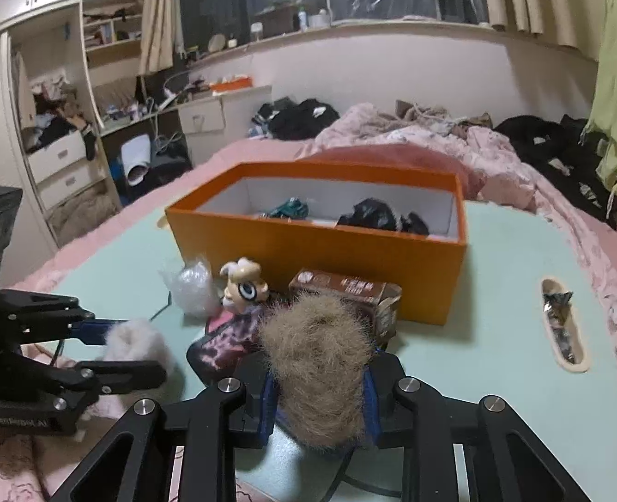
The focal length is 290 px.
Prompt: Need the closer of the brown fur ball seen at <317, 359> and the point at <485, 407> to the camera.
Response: The point at <485, 407>.

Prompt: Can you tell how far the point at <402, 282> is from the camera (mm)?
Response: 188 millimetres.

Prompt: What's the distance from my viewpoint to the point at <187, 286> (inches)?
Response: 8.4 inches.

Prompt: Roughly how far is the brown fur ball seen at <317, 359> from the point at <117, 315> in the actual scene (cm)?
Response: 24.1 centimetres.

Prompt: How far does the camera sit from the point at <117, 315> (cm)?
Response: 23.2 centimetres.

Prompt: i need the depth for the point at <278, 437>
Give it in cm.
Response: 14.7 centimetres.

